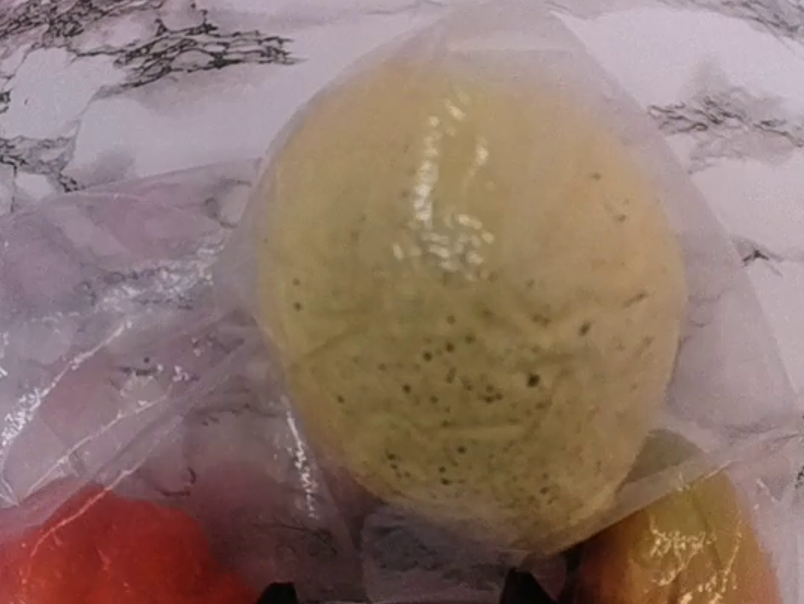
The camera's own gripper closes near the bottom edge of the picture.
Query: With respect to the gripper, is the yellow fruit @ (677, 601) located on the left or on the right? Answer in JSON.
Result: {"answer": "right"}
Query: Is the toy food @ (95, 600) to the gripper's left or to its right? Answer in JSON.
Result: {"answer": "left"}
